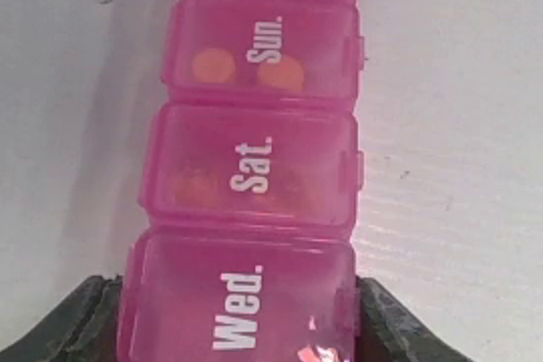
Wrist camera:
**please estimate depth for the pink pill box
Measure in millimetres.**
about 151 mm

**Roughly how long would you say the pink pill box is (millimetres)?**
about 39 mm

